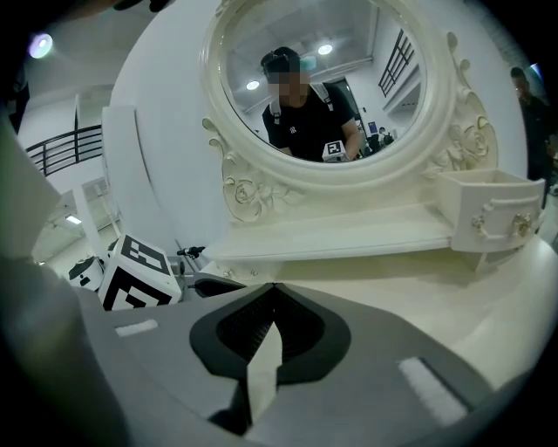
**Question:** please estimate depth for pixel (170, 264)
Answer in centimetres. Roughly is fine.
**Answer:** 13 centimetres

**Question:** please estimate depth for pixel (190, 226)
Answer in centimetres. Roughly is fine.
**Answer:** 59 centimetres

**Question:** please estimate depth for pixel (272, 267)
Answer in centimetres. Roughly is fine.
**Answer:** 26 centimetres

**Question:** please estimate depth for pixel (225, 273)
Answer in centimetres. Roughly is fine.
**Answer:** 27 centimetres

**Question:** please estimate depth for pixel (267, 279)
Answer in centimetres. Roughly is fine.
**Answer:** 25 centimetres

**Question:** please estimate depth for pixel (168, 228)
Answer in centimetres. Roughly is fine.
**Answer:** 75 centimetres

